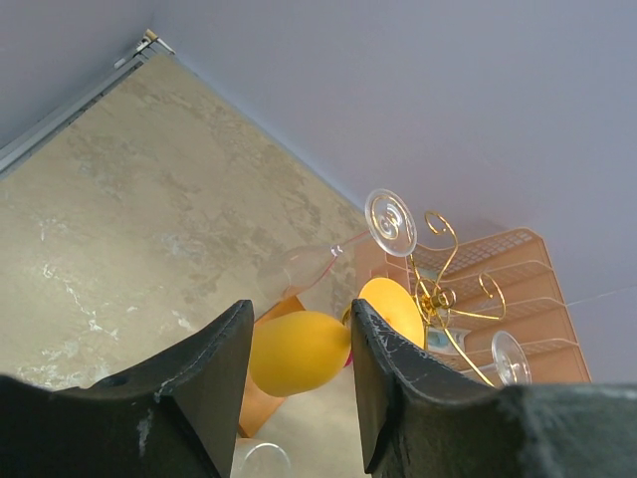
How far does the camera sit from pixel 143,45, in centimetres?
73.9
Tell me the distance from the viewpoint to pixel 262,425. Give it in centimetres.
56.7
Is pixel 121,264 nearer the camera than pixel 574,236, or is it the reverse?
pixel 121,264
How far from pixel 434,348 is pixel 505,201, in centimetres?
35.7
